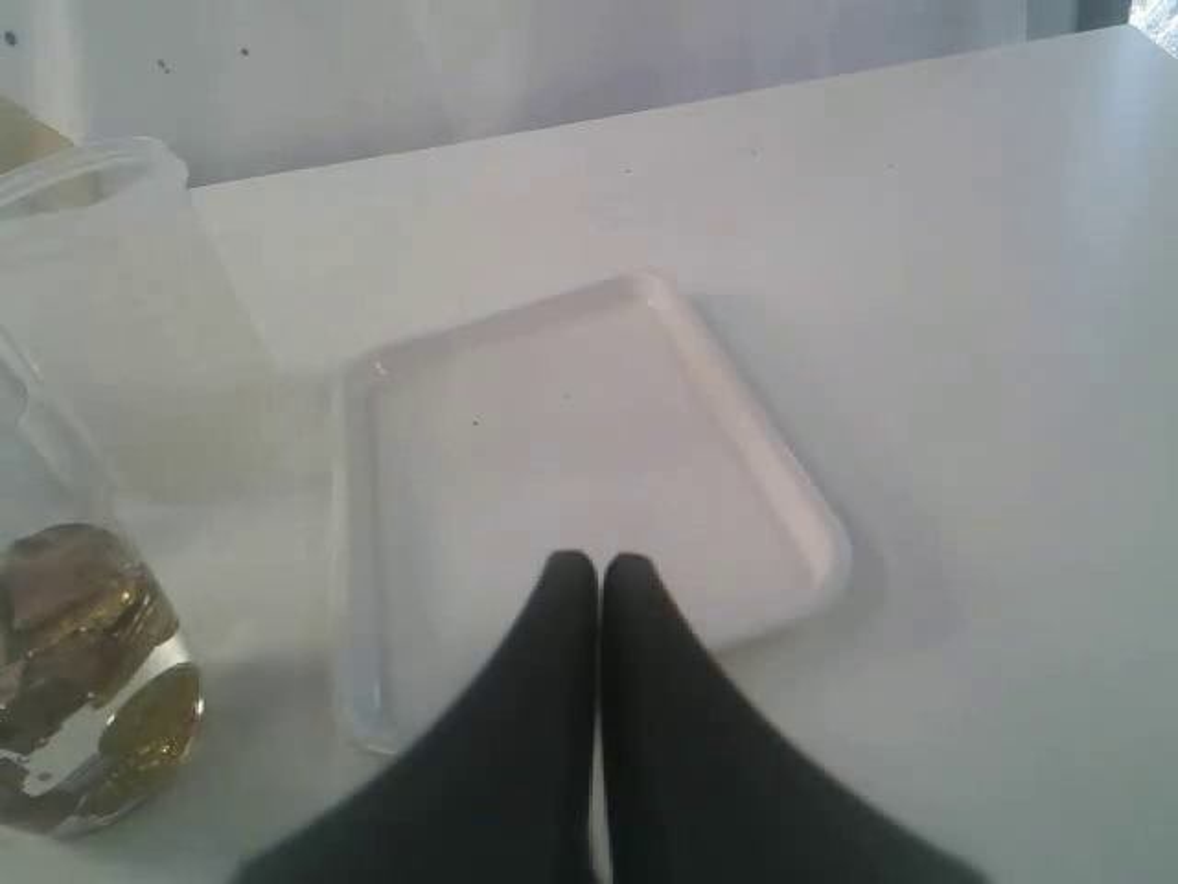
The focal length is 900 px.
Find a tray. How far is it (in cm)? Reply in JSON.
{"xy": [551, 424], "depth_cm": 42.7}
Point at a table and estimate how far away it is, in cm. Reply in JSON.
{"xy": [974, 277], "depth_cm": 46.1}
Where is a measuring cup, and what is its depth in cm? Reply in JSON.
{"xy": [83, 693], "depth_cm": 29.1}
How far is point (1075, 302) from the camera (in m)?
0.434
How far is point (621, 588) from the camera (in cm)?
10.4
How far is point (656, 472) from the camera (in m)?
0.390
